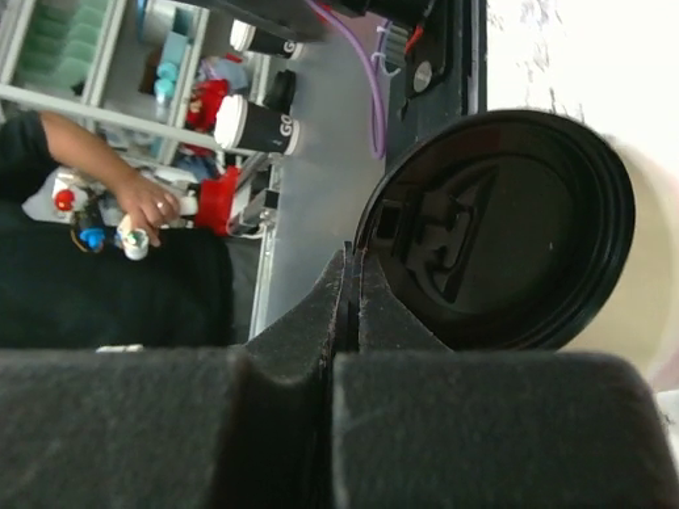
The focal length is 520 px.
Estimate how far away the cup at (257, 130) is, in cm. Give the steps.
Physical span ~ 7.2 cm
Opposite edges: (256, 149), (259, 105)
Span in the image = sqrt((259 - 256)**2 + (149 - 105)**2) = 44 px
Depth = focal length * physical span / span in the image = 520 * 7.2 / 44 = 85.1 cm
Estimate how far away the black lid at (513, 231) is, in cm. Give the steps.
Physical span ~ 6.9 cm
Opposite edges: (424, 143), (594, 312)
Span in the image = sqrt((594 - 424)**2 + (312 - 143)**2) = 240 px
Depth = focal length * physical span / span in the image = 520 * 6.9 / 240 = 14.9 cm
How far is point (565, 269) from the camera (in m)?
0.161
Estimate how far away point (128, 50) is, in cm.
203.6
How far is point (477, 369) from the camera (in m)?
0.033
